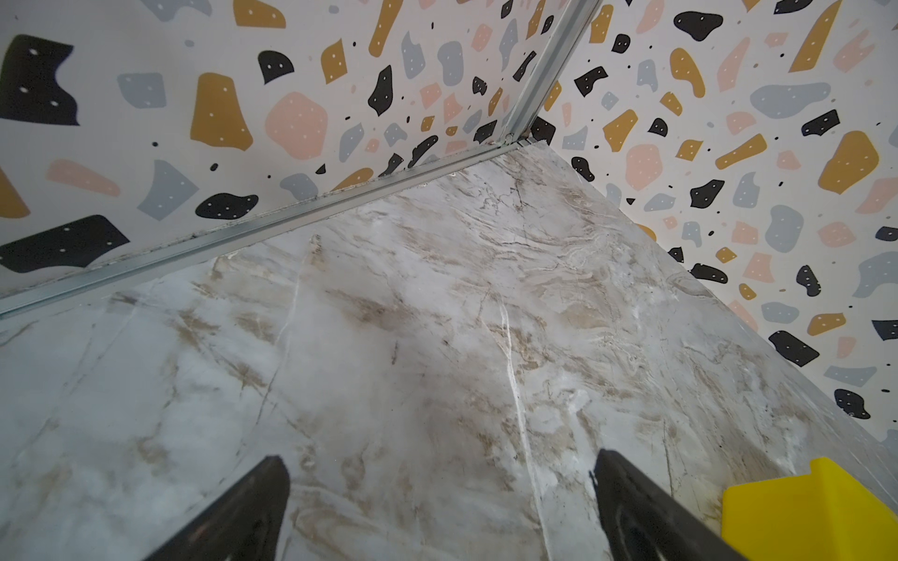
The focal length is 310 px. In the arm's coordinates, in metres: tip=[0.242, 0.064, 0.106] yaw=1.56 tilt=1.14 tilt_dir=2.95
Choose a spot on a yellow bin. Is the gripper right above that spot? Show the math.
Yellow bin: pixel (815, 517)
Going straight down, the gripper lands at: (371, 505)
Error right in the image ≈ 0.271 m
Error up in the image ≈ -0.005 m
Image right, in the arm's axes = (cos(yaw), sin(yaw)) = (cos(1.56), sin(1.56)) = (0.011, 1.000)
Image up, in the arm's axes = (-sin(yaw), cos(yaw)) = (-1.000, 0.011)
Move = error right · image right + error up · image up = 0.271 · (0.011, 1.000) + (-0.005) · (-1.000, 0.011) = (0.008, 0.271) m
Target = tip + move = (0.242, 0.064) + (0.008, 0.271) = (0.250, 0.335) m
Distance to move = √(0.008² + 0.271²) = 0.271 m
Lined up (within 0.02 m)? 0.271 ≥ 0.02, so no
